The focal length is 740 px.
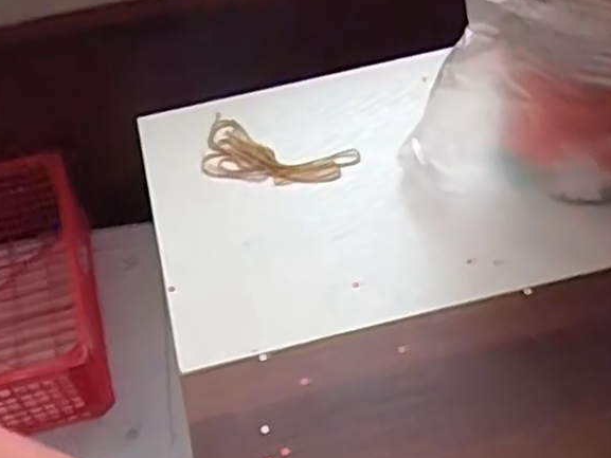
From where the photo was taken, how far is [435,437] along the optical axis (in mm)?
480

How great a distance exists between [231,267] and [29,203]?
61.4 cm

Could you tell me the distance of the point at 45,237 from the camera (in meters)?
1.10

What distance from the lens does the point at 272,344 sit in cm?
53.2

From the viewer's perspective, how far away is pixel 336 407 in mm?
495

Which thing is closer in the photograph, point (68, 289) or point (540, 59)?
point (540, 59)

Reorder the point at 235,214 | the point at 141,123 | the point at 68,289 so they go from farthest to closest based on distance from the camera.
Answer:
1. the point at 68,289
2. the point at 141,123
3. the point at 235,214

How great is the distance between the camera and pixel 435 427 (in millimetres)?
484

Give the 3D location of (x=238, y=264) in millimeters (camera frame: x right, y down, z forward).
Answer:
(-53, 28, 582)

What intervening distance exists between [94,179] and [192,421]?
2.253 ft

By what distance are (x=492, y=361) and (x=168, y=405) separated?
1.932 ft

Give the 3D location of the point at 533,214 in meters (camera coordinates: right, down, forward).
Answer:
(0.179, -0.011, 0.589)

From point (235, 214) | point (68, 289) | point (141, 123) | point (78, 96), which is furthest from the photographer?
point (68, 289)

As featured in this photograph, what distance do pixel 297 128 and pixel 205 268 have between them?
0.19 metres

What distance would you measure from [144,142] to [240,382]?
0.28 metres

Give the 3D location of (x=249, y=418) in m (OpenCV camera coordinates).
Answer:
(-0.038, 0.128, 0.496)

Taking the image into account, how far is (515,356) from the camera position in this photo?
0.52 meters

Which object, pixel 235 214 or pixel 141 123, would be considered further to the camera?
pixel 141 123

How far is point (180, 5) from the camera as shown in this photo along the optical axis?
37.48 inches

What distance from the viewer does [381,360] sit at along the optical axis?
20.48 inches

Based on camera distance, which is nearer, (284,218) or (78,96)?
(284,218)

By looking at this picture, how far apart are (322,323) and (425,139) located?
18.9cm

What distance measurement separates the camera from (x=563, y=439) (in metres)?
0.47
